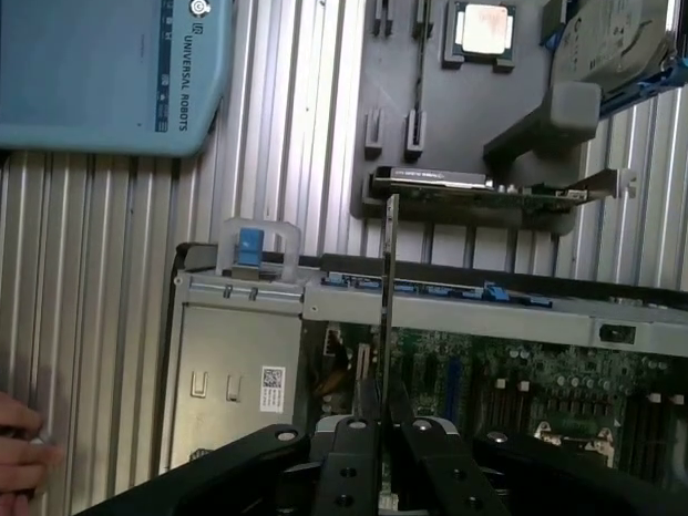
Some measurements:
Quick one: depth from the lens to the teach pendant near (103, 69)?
37.2 cm
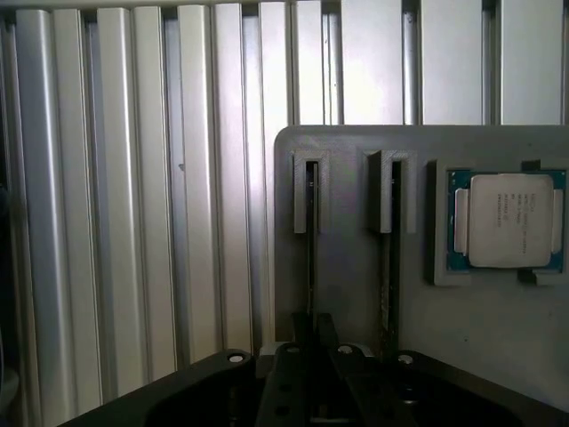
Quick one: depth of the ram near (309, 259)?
16.7 cm
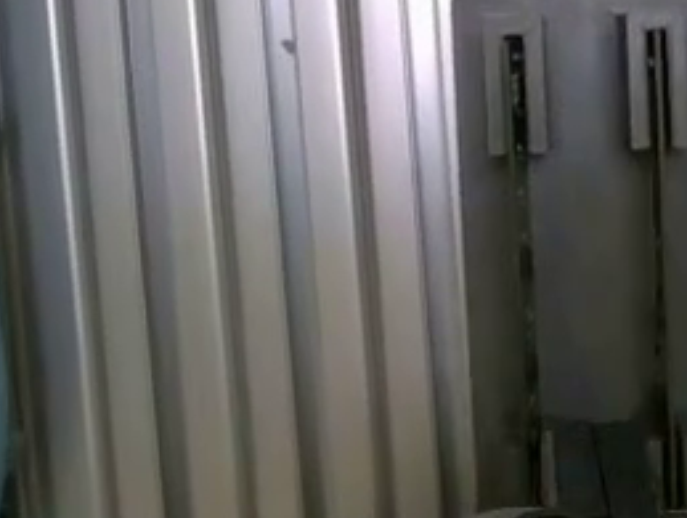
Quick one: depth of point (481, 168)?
28.3 cm
